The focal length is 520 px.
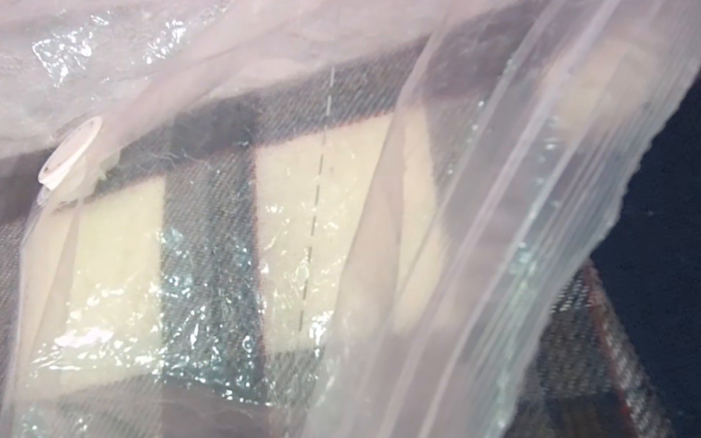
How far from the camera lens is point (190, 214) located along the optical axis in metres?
0.220

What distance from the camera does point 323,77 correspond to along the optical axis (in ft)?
0.814

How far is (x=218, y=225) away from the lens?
0.213 meters

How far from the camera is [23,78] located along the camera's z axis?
0.308 metres

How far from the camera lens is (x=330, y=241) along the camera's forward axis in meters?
0.198

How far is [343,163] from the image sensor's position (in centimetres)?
21.2

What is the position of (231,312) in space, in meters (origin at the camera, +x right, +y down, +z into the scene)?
(-0.047, 0.034, 0.197)

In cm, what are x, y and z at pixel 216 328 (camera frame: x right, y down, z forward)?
(-5.3, 4.0, 19.7)

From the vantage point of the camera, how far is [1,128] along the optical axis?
0.969ft

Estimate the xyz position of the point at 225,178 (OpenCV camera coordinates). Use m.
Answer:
(-0.055, -0.016, 0.223)

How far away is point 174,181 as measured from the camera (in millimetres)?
231

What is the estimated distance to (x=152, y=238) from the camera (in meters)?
0.220
